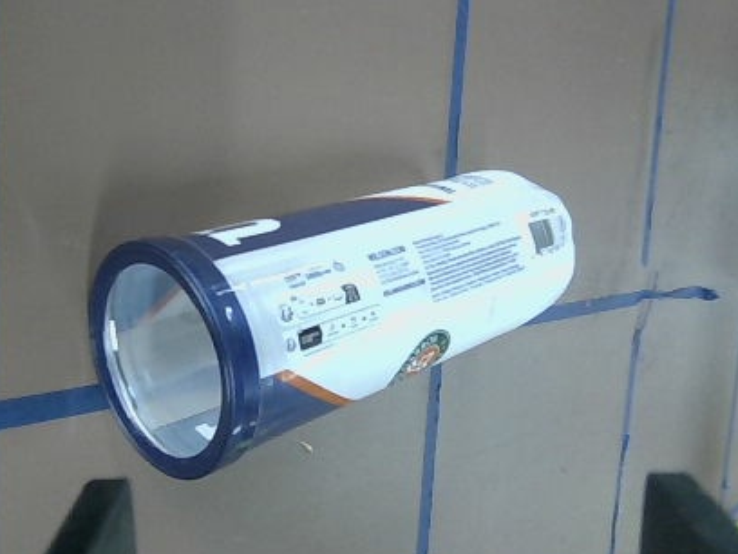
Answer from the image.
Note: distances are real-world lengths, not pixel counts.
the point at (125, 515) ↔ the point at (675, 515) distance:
0.09 meters
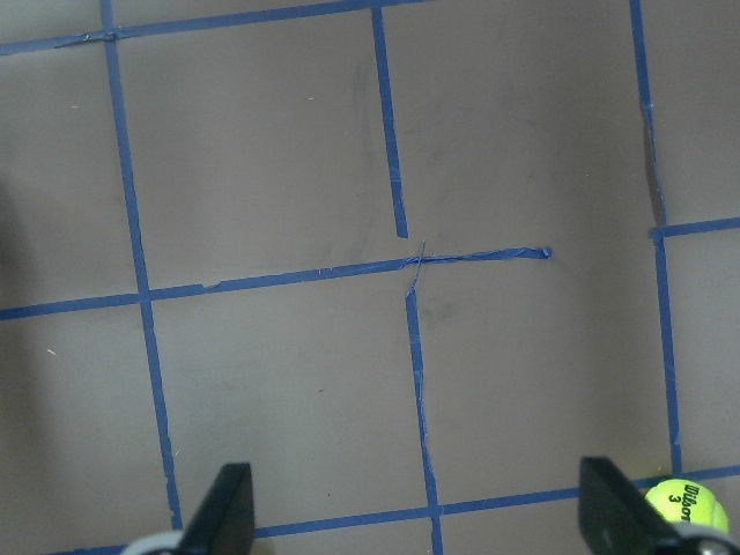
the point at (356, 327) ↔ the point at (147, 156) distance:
0.25 meters
